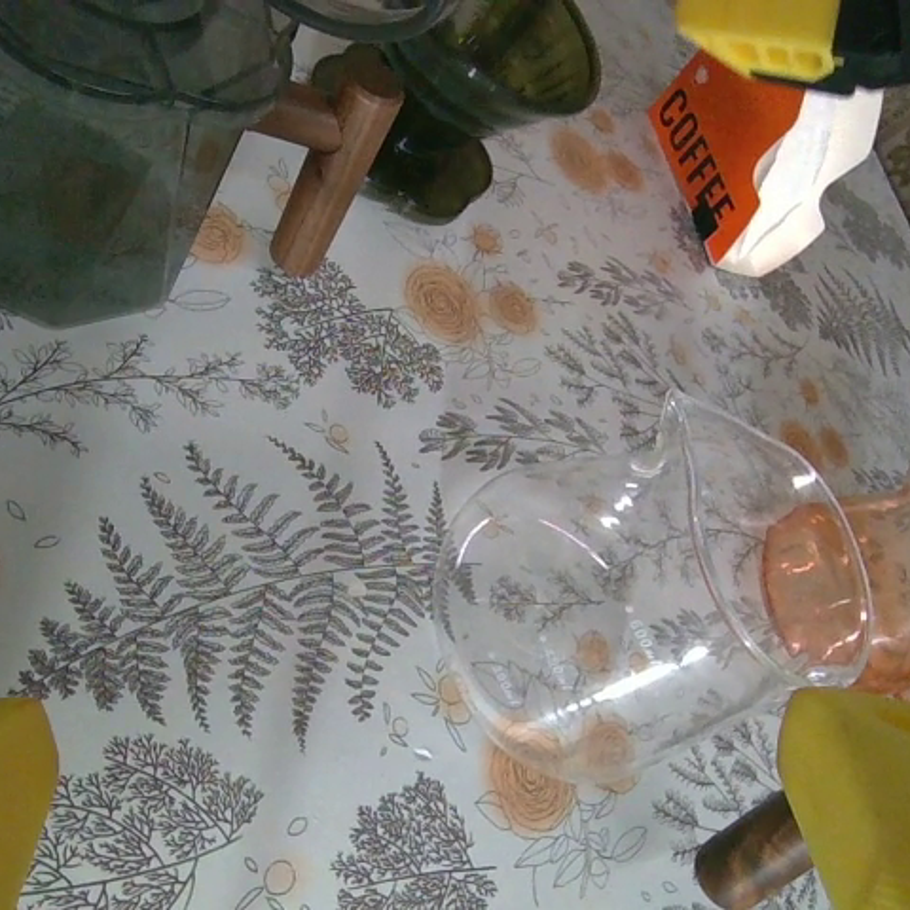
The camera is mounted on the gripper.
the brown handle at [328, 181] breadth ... 1.9 cm.
